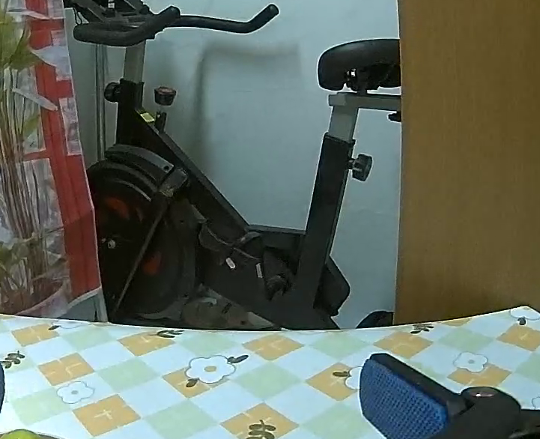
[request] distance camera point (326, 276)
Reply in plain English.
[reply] I'd say 1.28 m.
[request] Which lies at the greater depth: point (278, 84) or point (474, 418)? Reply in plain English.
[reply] point (278, 84)
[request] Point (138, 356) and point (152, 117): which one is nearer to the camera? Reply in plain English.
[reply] That's point (138, 356).
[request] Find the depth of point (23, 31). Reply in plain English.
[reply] 1.16 m, roughly.
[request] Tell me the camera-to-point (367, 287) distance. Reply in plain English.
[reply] Somewhere near 1.50 m.
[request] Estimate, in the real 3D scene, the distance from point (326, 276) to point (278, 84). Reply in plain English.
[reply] 0.54 m
